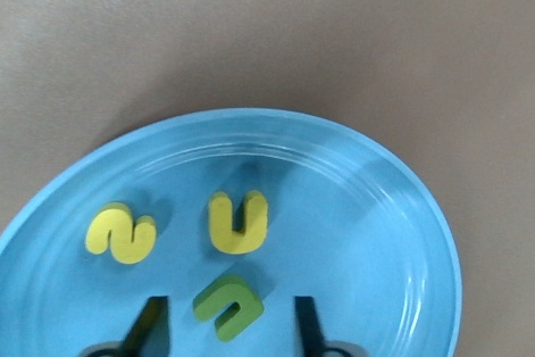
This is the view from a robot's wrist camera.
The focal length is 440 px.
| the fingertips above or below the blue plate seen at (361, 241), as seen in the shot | Below |
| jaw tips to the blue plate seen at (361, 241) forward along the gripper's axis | 3.0 centimetres |
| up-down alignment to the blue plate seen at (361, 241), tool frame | Up by 2.1 centimetres |
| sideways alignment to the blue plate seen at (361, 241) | Right by 5.6 centimetres |
